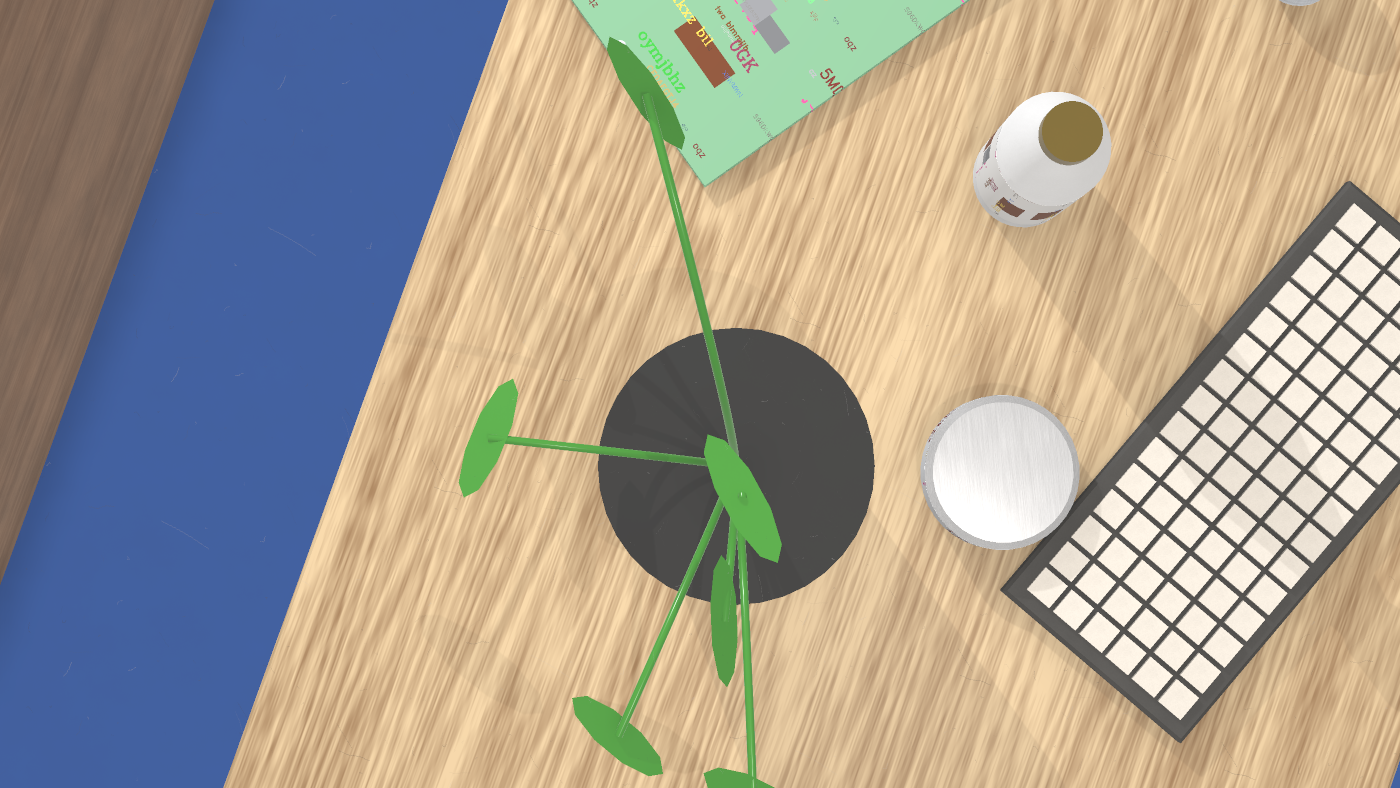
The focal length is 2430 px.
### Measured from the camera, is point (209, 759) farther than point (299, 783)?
yep

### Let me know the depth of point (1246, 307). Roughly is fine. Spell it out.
four feet

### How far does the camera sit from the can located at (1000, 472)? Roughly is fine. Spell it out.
four feet

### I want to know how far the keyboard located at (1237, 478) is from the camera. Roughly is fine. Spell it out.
four feet

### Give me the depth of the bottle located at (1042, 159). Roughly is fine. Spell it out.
four feet

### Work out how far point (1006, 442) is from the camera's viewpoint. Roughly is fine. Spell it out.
four feet

